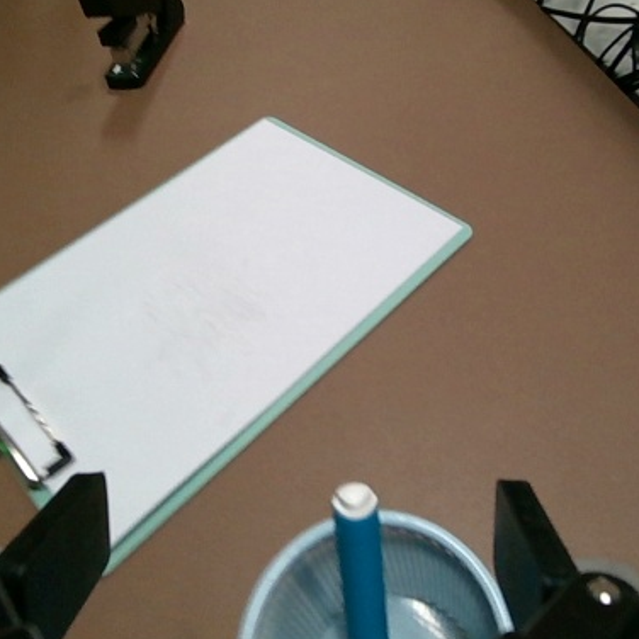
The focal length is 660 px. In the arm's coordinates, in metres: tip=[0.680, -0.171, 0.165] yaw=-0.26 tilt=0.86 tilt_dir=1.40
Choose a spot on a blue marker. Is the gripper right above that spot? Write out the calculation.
Blue marker: at (359, 583)
Spot straight below the gripper: (342, 586)
Gap right in the picture ≈ 0.006 m
Gap up in the picture ≈ 0.001 m
Picture right, in the arm's axes = (cos(yaw), sin(yaw)) = (cos(-0.26), sin(-0.26)) = (0.966, -0.257)
Picture up, in the arm's axes = (-sin(yaw), cos(yaw)) = (0.257, 0.966)
Move = gap right * picture right + gap up * picture up = 0.006 * (0.966, -0.257) + 0.001 * (0.257, 0.966) = (0.006, -0.001) m
Goal = tip + move = (0.680, -0.171) + (0.006, -0.001) = (0.686, -0.172) m
Length of the move = sqrt(0.006^2 + (-0.001)^2) = 0.006 m
Lined up (within 0.02 m)? 0.006 < 0.02, so yes
